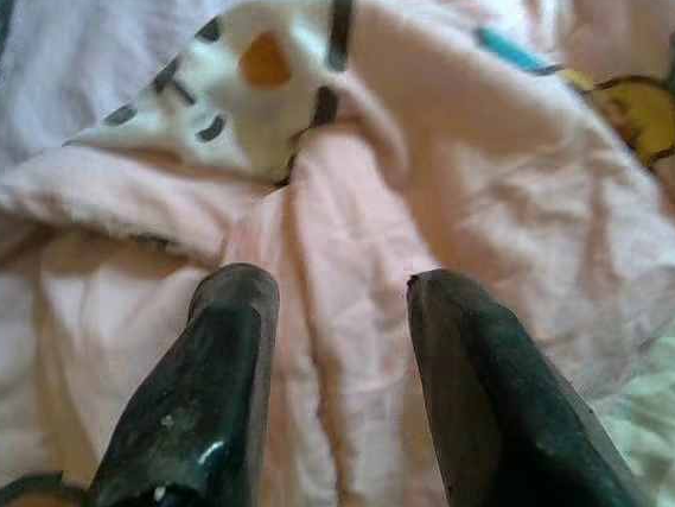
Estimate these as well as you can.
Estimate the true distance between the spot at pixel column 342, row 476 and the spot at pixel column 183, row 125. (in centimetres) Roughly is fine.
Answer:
About 17 centimetres
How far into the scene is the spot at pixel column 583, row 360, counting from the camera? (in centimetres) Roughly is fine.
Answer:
About 18 centimetres
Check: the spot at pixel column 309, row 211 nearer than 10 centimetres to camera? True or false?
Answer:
False
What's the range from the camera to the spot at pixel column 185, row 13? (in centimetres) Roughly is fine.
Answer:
About 28 centimetres
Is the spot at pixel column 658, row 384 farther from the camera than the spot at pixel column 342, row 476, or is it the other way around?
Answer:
The spot at pixel column 658, row 384
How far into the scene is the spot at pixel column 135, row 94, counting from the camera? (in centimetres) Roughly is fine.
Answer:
About 26 centimetres
